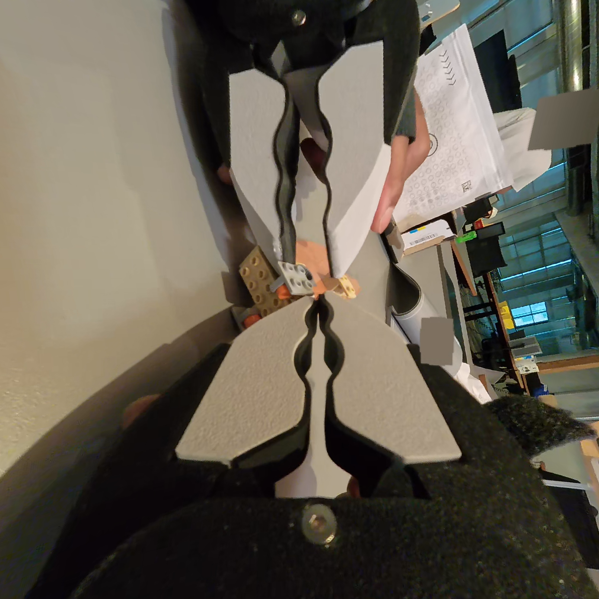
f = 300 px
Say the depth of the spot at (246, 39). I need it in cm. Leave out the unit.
13.7
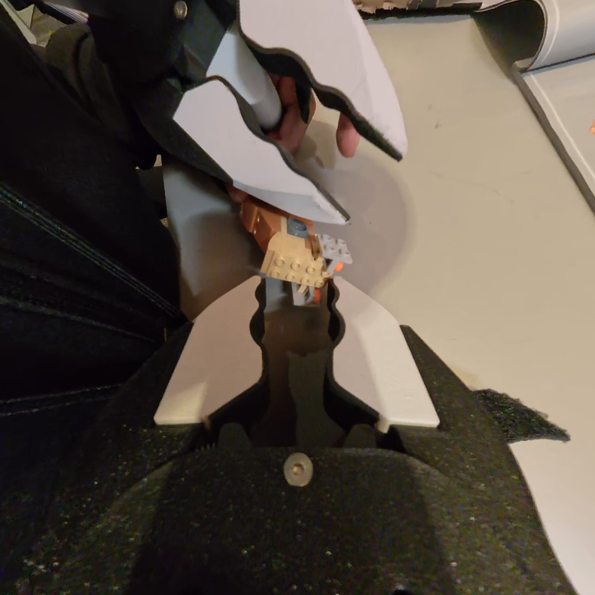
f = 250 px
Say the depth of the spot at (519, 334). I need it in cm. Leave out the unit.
13.7
